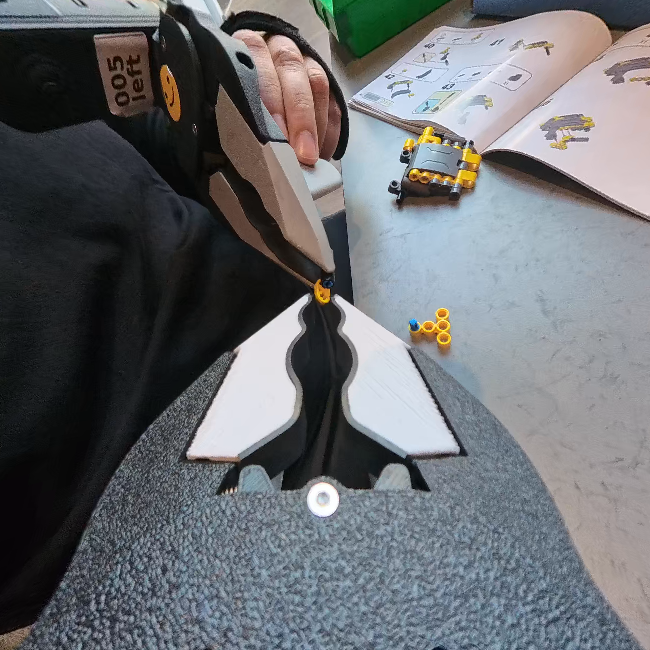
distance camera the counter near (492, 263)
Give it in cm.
about 17.5 centimeters
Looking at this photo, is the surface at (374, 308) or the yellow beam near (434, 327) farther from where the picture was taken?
the surface at (374, 308)
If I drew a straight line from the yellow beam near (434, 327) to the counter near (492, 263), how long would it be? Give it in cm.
about 5.9 centimeters
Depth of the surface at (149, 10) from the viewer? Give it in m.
about 0.149 meters
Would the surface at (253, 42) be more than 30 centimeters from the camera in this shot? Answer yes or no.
no
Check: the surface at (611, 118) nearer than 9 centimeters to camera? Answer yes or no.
no
